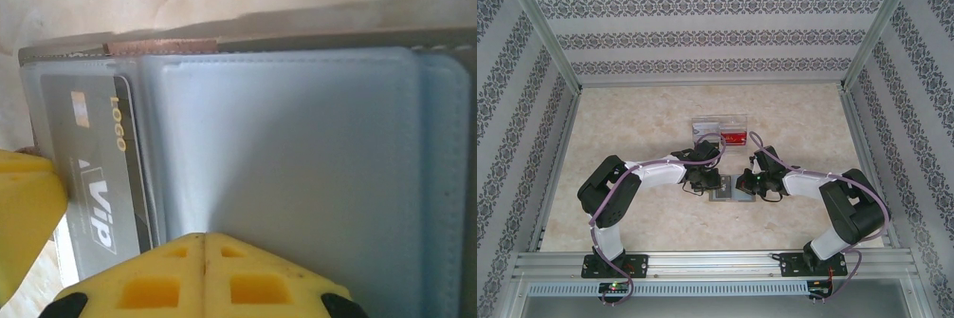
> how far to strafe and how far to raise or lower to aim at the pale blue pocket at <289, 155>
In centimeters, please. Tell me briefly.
1.7 cm to the right and 3.1 cm up, roughly.
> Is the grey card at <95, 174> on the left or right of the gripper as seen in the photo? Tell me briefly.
From what I can see, left.
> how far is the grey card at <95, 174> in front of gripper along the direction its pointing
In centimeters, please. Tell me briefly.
Around 3.4 cm forward.
